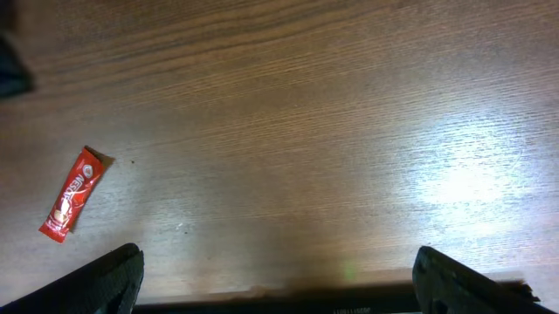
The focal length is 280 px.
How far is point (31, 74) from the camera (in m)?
0.28
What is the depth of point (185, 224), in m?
0.34
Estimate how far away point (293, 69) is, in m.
0.24
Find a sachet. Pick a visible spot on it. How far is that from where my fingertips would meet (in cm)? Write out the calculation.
Where the fingertips would meet: pixel (276, 260), depth: about 9.5 cm
Sachet: pixel (72, 194), depth: about 32.7 cm
Ahead = object depth - fingertip depth = 32.7 - 9.5 = 23.2 cm
Right of the fingertips: about -23.8 cm
Down from the fingertips: about 0.9 cm
Distance = sqrt(ahead^2 + right^2 + down^2) = sqrt(23.2^2 + (-23.8)^2 + 0.9^2) = 33.2 cm
